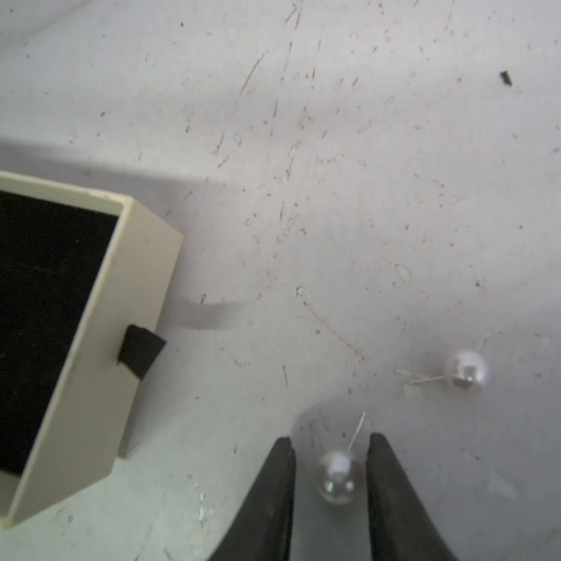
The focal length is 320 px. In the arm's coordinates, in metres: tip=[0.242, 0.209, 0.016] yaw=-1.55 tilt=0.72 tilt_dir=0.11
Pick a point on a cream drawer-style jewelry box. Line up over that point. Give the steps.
Cream drawer-style jewelry box: at (28, 267)
Spot straight below the gripper: (329, 449)
Error right in the image ≈ -0.092 m
Error up in the image ≈ 0.051 m
Image right, in the arm's axes = (cos(yaw), sin(yaw)) = (cos(-1.55), sin(-1.55)) = (0.021, -1.000)
Image up, in the arm's axes = (-sin(yaw), cos(yaw)) = (1.000, 0.021)
Move = error right · image right + error up · image up = -0.092 · (0.021, -1.000) + 0.051 · (1.000, 0.021) = (0.049, 0.093) m
New position = tip + move = (0.242, 0.209) + (0.049, 0.093) = (0.291, 0.302) m
Distance to move = √(0.049² + 0.093²) = 0.105 m
Lined up already (within 0.02 m)? 0.105 ≥ 0.02, so no
